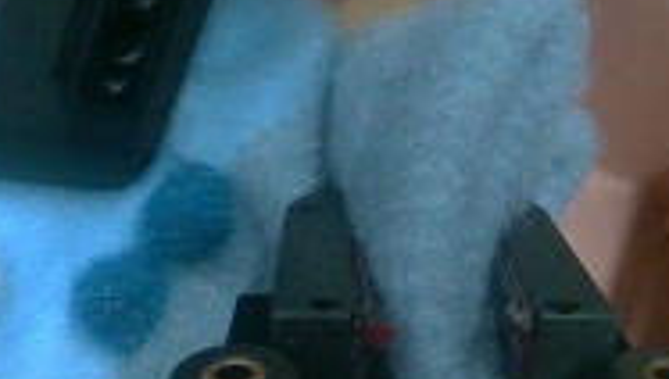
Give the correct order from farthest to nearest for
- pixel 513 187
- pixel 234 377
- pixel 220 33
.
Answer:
pixel 220 33 → pixel 513 187 → pixel 234 377

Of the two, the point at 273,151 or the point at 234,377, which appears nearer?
the point at 234,377

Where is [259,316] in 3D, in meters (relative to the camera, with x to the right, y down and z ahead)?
(-0.008, 0.014, 0.086)

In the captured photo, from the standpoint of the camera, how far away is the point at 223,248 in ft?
0.33

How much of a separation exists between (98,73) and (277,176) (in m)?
0.03

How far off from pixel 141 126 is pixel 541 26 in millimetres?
54

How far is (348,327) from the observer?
74 millimetres

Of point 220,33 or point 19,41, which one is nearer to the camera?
point 19,41

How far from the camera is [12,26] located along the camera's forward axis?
9.5cm

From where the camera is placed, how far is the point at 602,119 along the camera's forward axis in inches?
7.22

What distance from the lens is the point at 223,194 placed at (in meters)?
0.10

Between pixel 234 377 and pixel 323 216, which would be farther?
pixel 323 216

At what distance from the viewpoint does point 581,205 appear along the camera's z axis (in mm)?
204

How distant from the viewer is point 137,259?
0.10m

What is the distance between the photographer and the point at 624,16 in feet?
0.50

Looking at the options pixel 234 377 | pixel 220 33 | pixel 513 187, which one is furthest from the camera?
pixel 220 33

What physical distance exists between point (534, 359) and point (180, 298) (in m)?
0.05

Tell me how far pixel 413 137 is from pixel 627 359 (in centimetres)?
3.4

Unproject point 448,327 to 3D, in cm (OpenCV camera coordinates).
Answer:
(1.3, 1.5, 8.5)

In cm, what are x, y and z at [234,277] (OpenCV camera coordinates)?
(-1.3, 1.1, 10.1)

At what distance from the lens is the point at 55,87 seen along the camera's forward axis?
0.10 metres

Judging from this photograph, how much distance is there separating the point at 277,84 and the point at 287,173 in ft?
0.04
